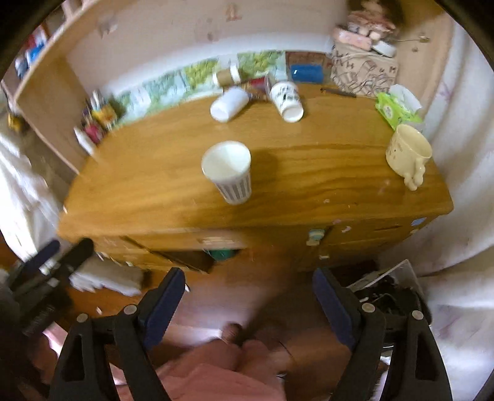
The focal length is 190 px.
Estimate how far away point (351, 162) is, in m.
0.324
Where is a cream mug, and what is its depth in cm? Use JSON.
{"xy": [402, 148], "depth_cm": 24.7}
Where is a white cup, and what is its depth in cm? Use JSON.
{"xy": [225, 163], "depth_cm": 27.7}
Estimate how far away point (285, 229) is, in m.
0.320
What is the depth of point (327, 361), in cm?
70.2
